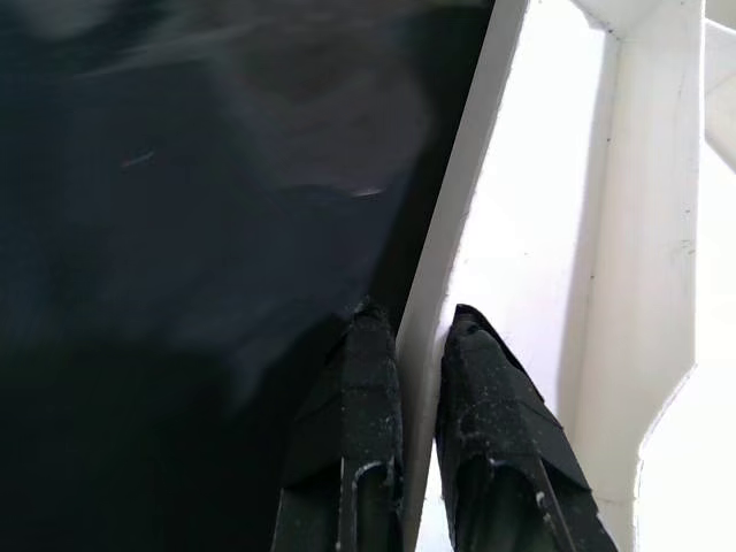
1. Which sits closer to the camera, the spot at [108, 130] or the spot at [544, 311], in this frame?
The spot at [108, 130].
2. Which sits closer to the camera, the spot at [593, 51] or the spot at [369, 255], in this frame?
The spot at [369, 255].
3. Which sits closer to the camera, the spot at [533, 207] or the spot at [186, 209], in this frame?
The spot at [186, 209].
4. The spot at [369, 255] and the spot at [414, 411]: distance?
2 inches.
